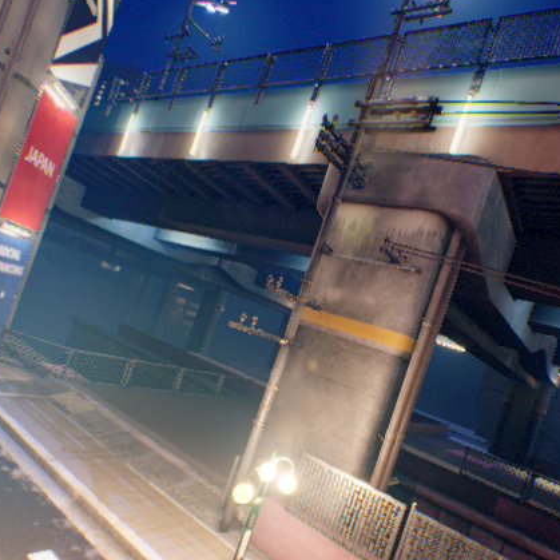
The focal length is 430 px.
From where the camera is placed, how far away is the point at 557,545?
42.1 feet

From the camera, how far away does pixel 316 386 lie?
396 inches

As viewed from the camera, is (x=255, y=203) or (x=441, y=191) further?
(x=255, y=203)

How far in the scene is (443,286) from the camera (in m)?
9.42

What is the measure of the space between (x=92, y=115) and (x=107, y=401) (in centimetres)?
1521

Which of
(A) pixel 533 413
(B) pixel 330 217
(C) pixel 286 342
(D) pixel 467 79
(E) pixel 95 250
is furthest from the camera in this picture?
(E) pixel 95 250

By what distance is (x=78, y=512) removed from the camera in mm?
8031

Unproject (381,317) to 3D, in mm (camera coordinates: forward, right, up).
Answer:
(9509, 2327, -877)

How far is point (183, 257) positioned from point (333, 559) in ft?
100

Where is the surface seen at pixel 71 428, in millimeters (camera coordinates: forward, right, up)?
(11749, -5593, -4071)

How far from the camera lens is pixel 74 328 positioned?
3575 centimetres

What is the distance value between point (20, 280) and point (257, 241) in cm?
915

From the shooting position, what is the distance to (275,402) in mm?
10636

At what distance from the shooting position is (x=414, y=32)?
40.1ft

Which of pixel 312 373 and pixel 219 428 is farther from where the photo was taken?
pixel 219 428

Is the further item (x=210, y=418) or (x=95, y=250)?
(x=95, y=250)

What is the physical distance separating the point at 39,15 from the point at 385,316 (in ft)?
42.7

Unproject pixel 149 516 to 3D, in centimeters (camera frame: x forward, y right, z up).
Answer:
(820, -257, -469)

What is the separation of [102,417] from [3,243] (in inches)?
255

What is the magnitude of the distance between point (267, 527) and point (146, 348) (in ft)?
77.0

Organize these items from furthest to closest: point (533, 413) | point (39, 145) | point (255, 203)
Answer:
point (533, 413)
point (255, 203)
point (39, 145)

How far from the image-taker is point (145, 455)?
11.0 m

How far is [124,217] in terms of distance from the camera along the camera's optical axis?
2781cm
